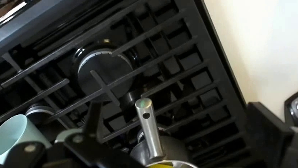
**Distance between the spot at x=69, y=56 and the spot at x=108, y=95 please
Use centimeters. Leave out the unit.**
9.9

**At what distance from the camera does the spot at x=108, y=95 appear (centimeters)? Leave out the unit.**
47.9

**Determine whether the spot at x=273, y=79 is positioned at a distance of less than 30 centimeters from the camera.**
no

